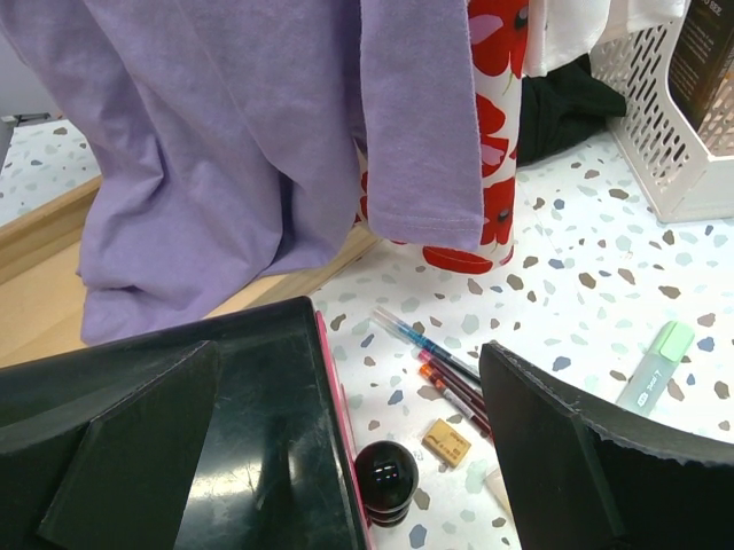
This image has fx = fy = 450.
Measured from the fingertips, the eraser is 9.1 inches away.
